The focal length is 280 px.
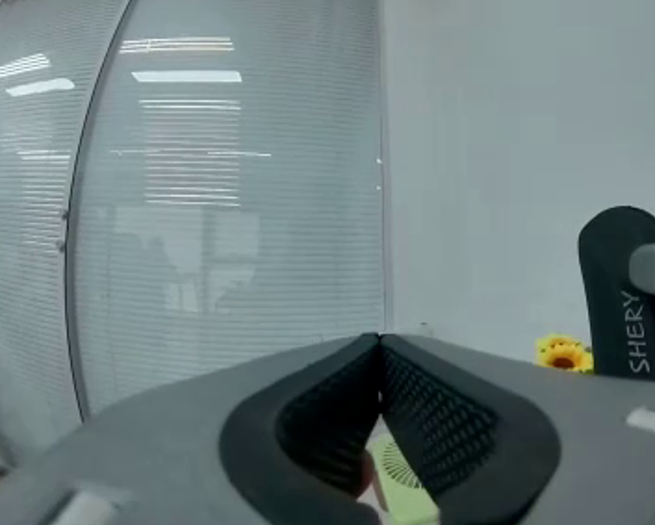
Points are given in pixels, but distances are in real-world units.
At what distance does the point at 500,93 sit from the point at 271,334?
37.82 inches

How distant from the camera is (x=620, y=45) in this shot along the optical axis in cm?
22.3

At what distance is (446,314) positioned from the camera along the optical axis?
86.1cm

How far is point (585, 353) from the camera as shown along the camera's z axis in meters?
0.317

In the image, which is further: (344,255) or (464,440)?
(344,255)

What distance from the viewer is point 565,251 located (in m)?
0.459

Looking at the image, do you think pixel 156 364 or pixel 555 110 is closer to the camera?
pixel 555 110

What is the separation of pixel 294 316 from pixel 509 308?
1.985 feet

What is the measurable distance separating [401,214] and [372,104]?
0.391 metres

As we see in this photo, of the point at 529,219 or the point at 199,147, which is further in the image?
the point at 199,147

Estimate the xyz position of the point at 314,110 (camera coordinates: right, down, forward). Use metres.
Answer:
(-0.055, -0.486, 0.821)

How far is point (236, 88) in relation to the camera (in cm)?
80.2

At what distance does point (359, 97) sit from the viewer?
2.710 ft

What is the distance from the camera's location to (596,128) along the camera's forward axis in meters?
0.330

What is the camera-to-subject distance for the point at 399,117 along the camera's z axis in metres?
0.819

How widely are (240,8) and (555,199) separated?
1.219 metres

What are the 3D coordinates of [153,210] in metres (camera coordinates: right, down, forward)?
(-0.541, -0.139, 0.810)
